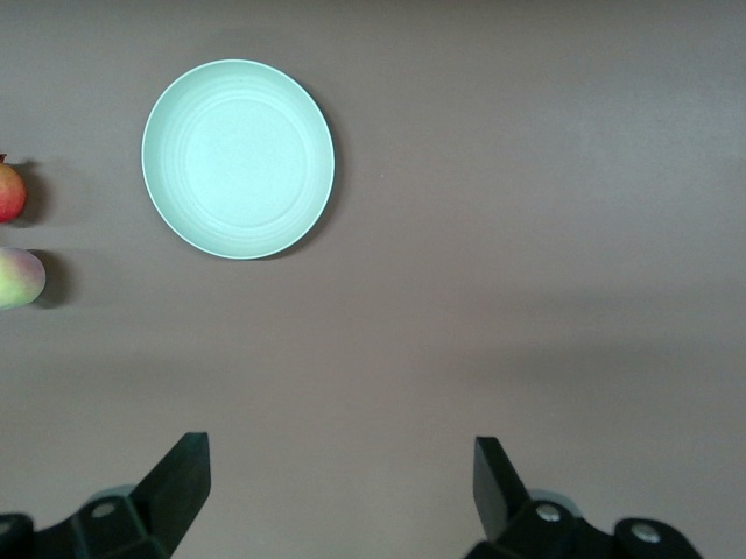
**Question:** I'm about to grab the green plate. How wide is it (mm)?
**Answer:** The green plate is roughly 231 millimeters across.

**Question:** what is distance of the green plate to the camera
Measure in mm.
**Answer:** The photo places the green plate at a depth of 543 millimeters.

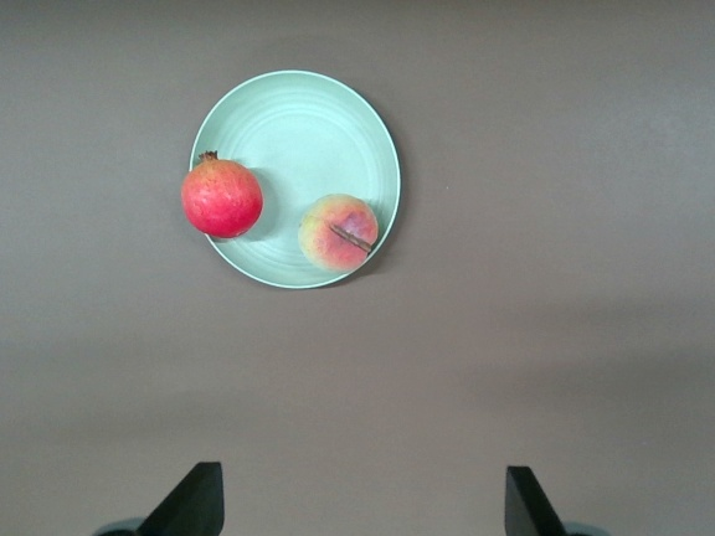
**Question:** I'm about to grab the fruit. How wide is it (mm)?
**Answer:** The fruit is roughly 77 millimeters across.

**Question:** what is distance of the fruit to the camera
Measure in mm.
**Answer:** The photo places the fruit at a depth of 471 millimeters.

